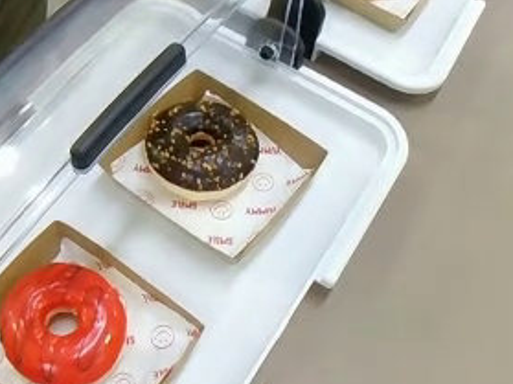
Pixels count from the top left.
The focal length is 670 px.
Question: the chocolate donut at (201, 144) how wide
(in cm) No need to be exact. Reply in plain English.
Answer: The span of the chocolate donut at (201, 144) from edge to edge is 9 centimeters.

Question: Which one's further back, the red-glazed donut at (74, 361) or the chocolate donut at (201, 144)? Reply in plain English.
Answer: Measured from the camera, the farther of the red-glazed donut at (74, 361) and the chocolate donut at (201, 144) is the chocolate donut.

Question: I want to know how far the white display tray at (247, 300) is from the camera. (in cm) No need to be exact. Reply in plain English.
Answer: The estimated depth of the white display tray at (247, 300) from the camera is 50 centimeters.

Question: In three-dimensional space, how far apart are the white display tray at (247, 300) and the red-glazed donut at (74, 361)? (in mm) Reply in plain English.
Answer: A straight line from the white display tray at (247, 300) to the red-glazed donut at (74, 361) would be 141 millimeters long.

